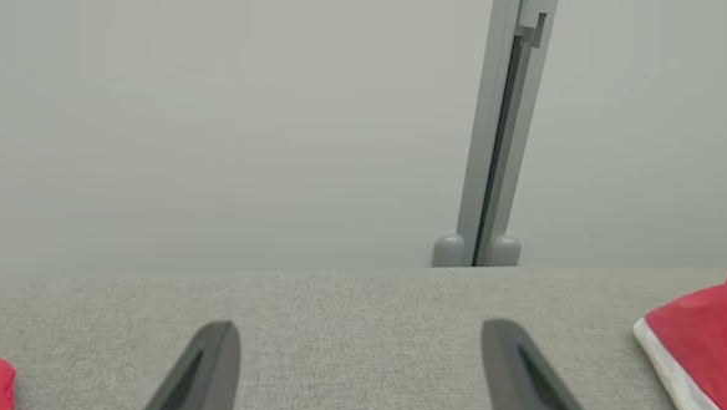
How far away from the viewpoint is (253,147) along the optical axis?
2.284 ft

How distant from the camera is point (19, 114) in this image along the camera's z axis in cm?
64.8

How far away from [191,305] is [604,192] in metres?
0.58

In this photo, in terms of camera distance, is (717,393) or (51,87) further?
(51,87)

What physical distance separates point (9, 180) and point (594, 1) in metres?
0.66

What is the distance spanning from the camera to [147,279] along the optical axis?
41.2 centimetres

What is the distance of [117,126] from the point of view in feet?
2.19

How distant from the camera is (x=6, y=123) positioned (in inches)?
25.62

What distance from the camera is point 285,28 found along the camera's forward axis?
25.68 inches

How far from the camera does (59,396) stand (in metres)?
0.28

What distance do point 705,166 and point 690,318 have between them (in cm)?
55.2

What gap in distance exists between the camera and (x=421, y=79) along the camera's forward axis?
69.0 centimetres

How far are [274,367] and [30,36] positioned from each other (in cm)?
48.5

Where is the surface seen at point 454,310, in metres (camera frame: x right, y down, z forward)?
(0.057, 0.066, 0.376)

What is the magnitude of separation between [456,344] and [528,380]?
0.26 meters

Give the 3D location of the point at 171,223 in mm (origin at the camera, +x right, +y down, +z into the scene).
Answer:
(-223, 22, 719)

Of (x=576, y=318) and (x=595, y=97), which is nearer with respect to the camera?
(x=576, y=318)

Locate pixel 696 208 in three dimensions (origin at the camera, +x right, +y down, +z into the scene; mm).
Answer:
(437, 4, 799)

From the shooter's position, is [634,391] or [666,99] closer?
[634,391]

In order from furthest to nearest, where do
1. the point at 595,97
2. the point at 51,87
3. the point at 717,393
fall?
the point at 595,97 > the point at 51,87 > the point at 717,393

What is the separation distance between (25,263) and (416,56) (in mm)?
504

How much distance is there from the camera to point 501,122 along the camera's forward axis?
0.73m

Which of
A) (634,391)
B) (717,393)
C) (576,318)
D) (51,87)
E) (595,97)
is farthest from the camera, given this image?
(595,97)
